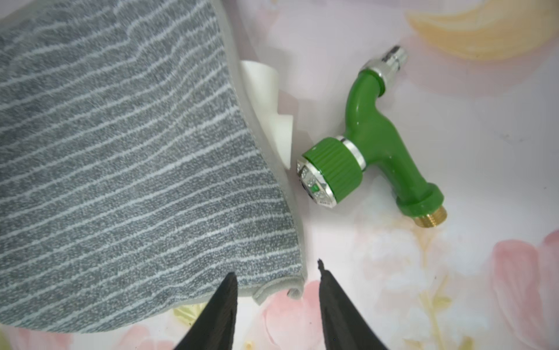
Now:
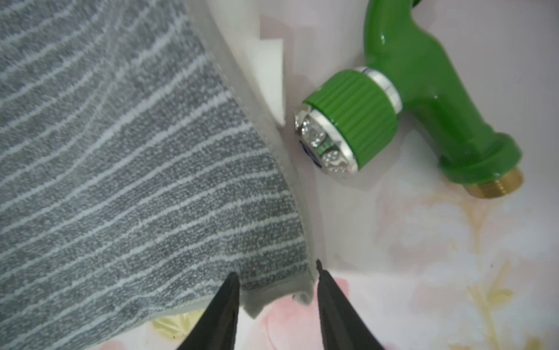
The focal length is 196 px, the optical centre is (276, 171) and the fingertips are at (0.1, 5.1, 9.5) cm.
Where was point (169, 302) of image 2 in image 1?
[192, 292]
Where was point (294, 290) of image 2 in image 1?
[290, 286]
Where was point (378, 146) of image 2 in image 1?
[350, 189]
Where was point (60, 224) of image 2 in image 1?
[112, 226]
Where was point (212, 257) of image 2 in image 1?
[228, 259]
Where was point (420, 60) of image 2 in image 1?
[379, 133]
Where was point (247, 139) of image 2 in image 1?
[265, 178]
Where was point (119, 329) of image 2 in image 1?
[151, 312]
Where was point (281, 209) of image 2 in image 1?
[284, 225]
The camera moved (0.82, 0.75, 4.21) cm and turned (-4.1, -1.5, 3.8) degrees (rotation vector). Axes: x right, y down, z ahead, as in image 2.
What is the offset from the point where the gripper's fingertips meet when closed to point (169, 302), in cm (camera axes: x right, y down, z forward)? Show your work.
In image 1: (192, 292)
Lens distortion: small
Corrected for the turn = (192, 292) rotated by (4.1, 1.5, -3.8) degrees = (209, 277)
Disparity in x = 209 - 169 = 40 px
Pixels from centre = 209 - 276 = -67 px
Depth = (focal length * move right - pixels from centre * move ahead) / disparity = (196 * 0.82 - (-67) * 4.21) / 40 = (160.72 - (-282.07)) / 40 = 442.79 / 40 = 11.1 cm
Right of the camera ≈ -6.1 cm
Down from the camera ≈ 6.9 cm
From the fingertips = (right, down, depth) - fingertips = (-6.1, 6.9, 11.1) - (0.1, 5.1, 9.5) = (-6.2, 1.8, 1.6) cm
If I closed now, would that point be between the fingertips? no
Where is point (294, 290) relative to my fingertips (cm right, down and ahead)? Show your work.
In image 1: (290, 286)
Lens distortion: small, but non-square pixels can throw off triangulation
Depth ≈ 10.5 cm
Right of the camera ≈ 1.0 cm
Down from the camera ≈ 5.9 cm
From the fingertips = (right, down, depth) - fingertips = (1.0, 5.9, 10.5) - (0.1, 5.1, 9.5) = (0.9, 0.8, 1.0) cm
If I closed now, would that point be between the fingertips? maybe
